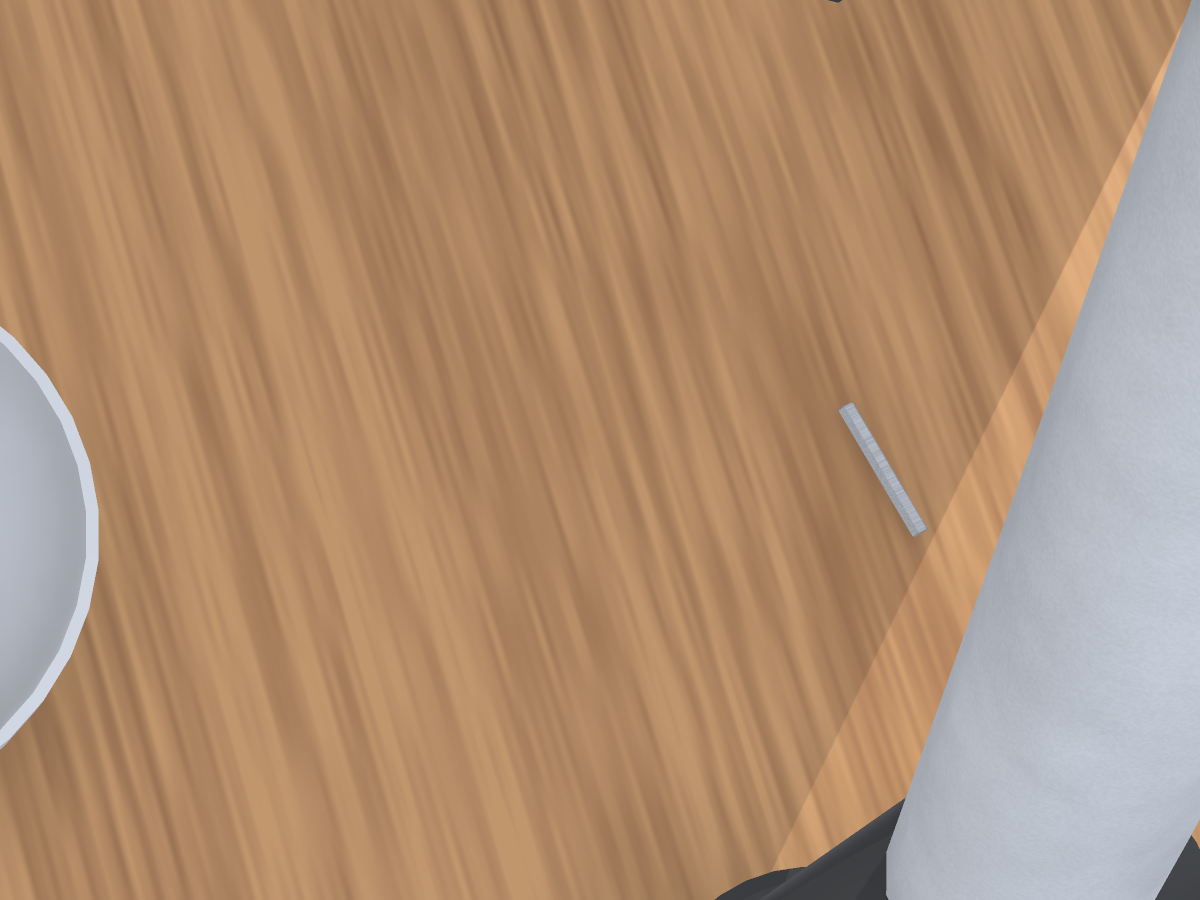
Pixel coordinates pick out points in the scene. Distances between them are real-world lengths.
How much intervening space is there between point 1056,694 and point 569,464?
35.7 cm

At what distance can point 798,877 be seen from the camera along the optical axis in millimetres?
672

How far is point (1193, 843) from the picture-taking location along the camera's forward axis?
2.165 ft

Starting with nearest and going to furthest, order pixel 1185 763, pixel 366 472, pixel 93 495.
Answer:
1. pixel 1185 763
2. pixel 93 495
3. pixel 366 472

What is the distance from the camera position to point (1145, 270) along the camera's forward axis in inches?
17.30

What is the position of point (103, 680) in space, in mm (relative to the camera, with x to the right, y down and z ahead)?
(-125, 58, 834)

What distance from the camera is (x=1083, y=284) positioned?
3.025 ft

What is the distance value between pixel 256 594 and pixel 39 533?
0.206 feet

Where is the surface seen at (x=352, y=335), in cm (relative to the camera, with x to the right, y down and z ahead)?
(-6.6, -3.0, 87.6)

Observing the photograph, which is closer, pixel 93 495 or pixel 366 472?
pixel 93 495

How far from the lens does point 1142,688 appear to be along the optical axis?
1.690ft

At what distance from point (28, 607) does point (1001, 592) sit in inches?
13.66

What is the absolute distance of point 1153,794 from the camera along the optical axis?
21.69 inches

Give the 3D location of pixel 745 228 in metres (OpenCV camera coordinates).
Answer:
(0.040, -0.061, 0.908)

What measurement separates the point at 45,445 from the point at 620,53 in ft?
0.69

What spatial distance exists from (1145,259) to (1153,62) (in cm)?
52.6

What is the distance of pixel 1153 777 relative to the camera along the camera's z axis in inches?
21.43

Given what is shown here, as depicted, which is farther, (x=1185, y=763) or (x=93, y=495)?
(x=93, y=495)

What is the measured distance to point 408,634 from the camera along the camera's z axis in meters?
0.85

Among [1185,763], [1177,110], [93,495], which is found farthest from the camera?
[93,495]

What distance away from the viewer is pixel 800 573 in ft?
2.88

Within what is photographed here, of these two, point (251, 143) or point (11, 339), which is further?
point (251, 143)

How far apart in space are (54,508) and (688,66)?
22.9 centimetres
